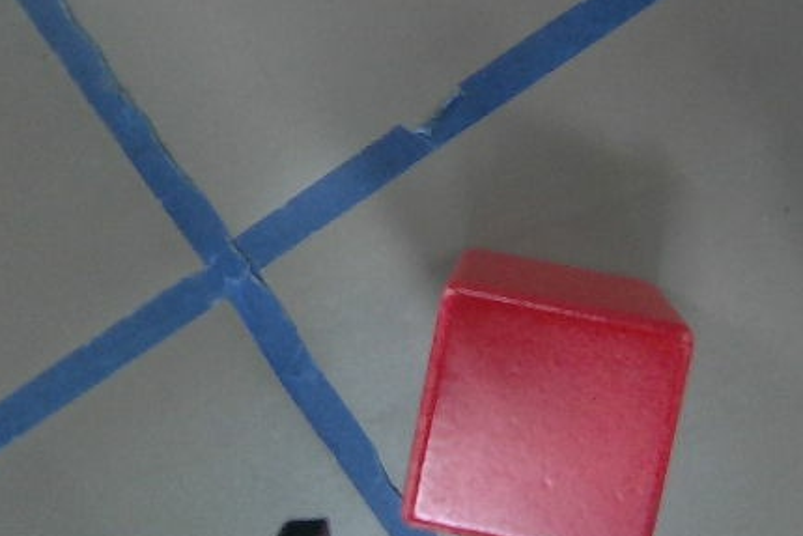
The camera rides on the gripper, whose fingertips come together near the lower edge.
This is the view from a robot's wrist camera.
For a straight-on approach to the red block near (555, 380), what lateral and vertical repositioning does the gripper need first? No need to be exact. That's 1 cm left and 3 cm up.
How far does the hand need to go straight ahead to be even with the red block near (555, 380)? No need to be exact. Estimated 1 cm.
